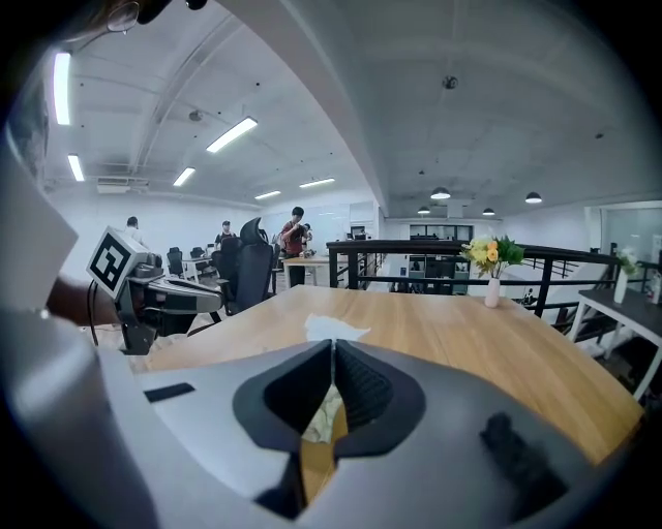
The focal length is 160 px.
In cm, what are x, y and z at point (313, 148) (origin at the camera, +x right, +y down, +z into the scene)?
(-56.1, -330.0, 381.0)

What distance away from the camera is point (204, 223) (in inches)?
180.51

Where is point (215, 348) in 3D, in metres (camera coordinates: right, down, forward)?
(-0.333, 0.238, 0.348)

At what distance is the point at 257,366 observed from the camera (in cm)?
6.3

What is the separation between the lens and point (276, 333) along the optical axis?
17.85 inches

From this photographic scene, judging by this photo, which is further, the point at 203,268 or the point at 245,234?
the point at 203,268

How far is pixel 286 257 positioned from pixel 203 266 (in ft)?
13.737

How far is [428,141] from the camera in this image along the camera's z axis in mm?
2782

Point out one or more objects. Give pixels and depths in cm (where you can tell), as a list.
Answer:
- person (296, 232): 242.7 cm
- vase (491, 292)
- wipe (337, 329)
- railing (435, 247): 79.1 cm

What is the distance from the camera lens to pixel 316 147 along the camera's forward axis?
3771 mm

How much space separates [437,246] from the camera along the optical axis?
78.8 centimetres

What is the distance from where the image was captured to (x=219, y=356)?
31.9cm

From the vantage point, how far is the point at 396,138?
294.0cm

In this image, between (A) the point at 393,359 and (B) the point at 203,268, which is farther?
(B) the point at 203,268

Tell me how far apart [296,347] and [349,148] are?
220.3 cm

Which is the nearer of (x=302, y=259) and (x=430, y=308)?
(x=430, y=308)

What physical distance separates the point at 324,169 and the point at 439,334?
19.282 feet

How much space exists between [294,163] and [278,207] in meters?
1.899
